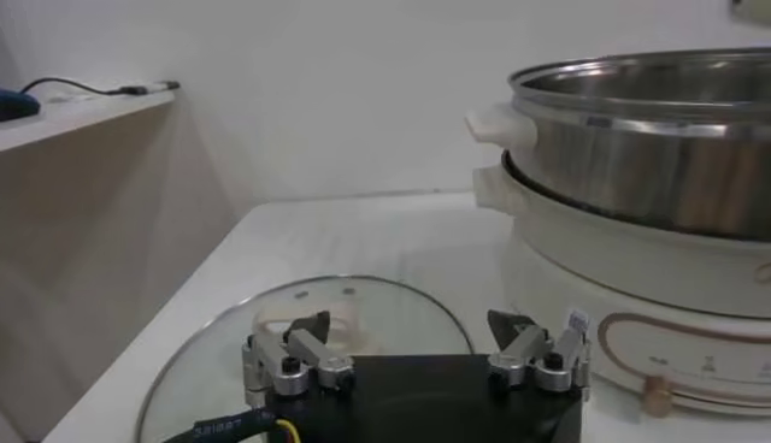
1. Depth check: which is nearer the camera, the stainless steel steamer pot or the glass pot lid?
The stainless steel steamer pot
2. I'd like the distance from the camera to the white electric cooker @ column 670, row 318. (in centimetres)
Approximately 25.8 cm
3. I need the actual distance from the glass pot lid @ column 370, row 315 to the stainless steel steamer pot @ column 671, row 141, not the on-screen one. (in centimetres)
Approximately 29.5 cm
